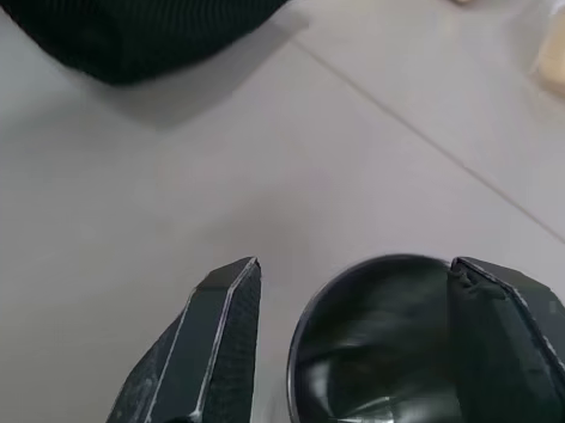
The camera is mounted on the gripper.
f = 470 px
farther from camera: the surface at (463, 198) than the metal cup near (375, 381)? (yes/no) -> Yes.
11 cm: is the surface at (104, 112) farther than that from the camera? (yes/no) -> Yes.
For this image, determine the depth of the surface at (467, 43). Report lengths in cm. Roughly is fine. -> 35
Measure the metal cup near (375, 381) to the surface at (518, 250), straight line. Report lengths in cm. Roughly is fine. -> 13
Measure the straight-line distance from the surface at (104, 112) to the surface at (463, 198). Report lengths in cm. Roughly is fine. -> 18
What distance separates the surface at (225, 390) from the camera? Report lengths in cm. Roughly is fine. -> 7
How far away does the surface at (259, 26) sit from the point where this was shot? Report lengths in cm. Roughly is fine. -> 26
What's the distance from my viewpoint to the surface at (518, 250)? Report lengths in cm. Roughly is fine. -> 24
